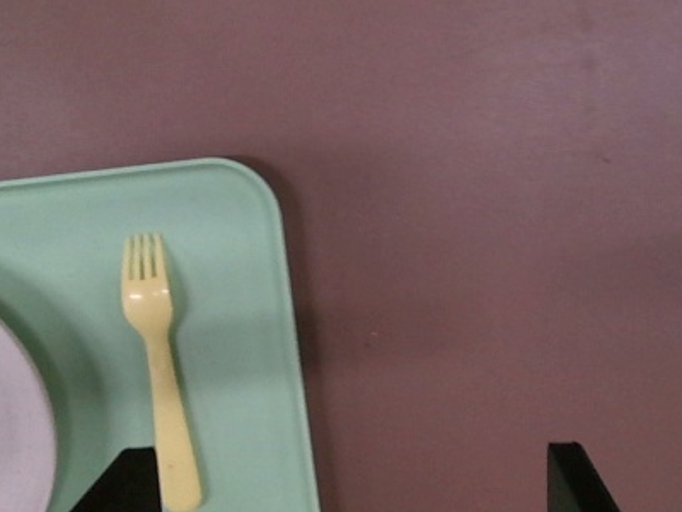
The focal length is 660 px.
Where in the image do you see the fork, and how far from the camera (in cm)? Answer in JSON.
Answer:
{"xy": [161, 366], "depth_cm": 37.6}

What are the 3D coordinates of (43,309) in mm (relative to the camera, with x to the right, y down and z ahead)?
(-162, 29, 378)

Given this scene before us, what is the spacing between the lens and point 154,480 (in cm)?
15.5

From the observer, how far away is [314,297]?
1.204ft

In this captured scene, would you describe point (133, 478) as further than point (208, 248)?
No

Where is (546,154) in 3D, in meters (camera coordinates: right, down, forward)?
(0.110, -0.054, 0.342)

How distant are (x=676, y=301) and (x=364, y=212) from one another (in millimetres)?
179

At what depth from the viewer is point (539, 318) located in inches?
14.13

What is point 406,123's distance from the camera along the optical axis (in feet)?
1.131

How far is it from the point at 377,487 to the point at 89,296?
0.193m

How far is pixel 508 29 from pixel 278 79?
12.3 centimetres

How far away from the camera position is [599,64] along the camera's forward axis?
1.084 feet

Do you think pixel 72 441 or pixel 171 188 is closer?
pixel 171 188

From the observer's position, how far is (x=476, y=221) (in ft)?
1.154

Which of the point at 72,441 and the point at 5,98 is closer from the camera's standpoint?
the point at 5,98

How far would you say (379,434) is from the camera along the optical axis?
37.9 centimetres

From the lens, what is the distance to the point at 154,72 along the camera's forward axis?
350 millimetres

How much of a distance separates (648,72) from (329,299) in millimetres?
209

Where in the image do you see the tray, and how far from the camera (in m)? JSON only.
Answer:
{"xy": [251, 366], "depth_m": 0.374}
